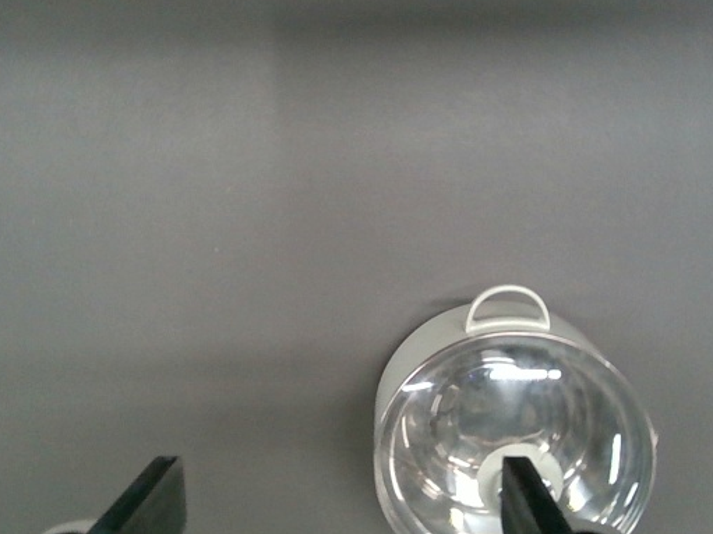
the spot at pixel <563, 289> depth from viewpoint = 56.5 cm
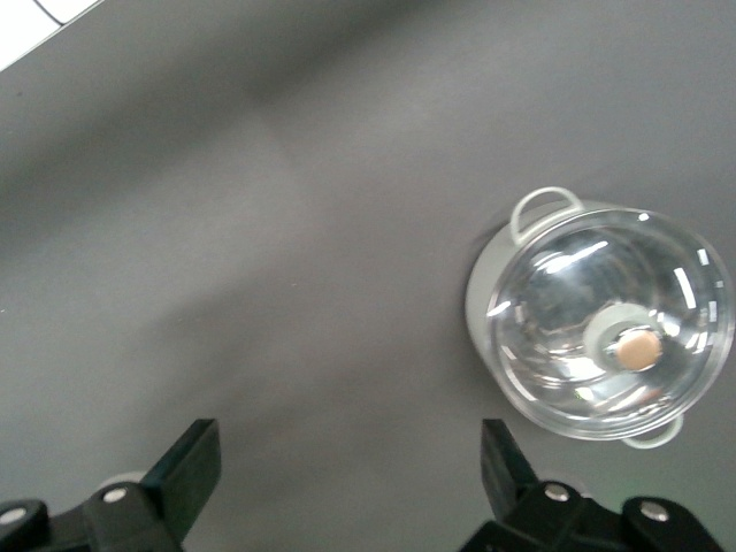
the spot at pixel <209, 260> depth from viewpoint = 57.6 cm
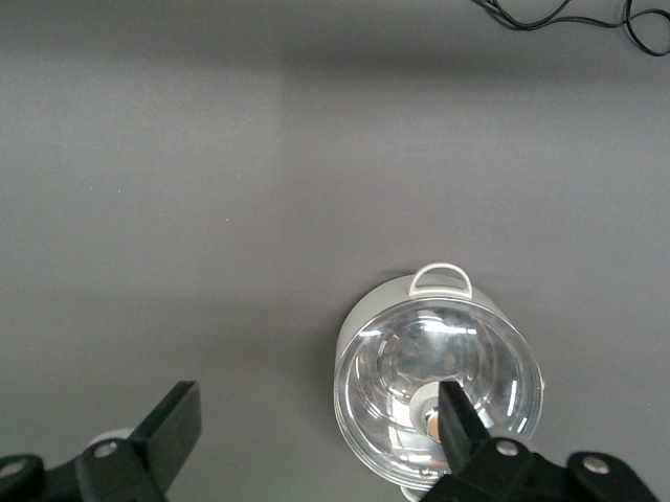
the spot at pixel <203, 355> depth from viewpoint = 61.5 cm
